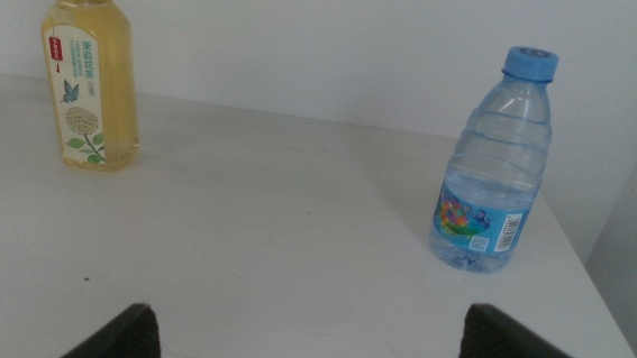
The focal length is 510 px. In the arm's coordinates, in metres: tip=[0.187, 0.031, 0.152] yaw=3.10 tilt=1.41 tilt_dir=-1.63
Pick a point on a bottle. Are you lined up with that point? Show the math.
Bottle: pixel (497, 163)
Spot straight below the gripper: below the picture
Offset right in the picture ≈ 0.143 m
Offset up in the picture ≈ 0.235 m
Picture right, in the arm's axes = (cos(yaw), sin(yaw)) = (cos(3.10), sin(3.10)) = (-0.999, 0.042)
Picture up, in the arm's axes = (-sin(yaw), cos(yaw)) = (-0.042, -0.999)
Move = offset right × picture right + offset up × picture up = 0.143 × (-0.999, 0.042) + 0.235 × (-0.042, -0.999) = (-0.153, -0.229) m
Goal = tip + move = (0.187, 0.031) + (-0.153, -0.229) = (0.034, -0.198) m
Distance to move = √((-0.153)² + (-0.229)²) = 0.275 m
Lined up (within 0.02 m)? 0.275 ≥ 0.02, so no
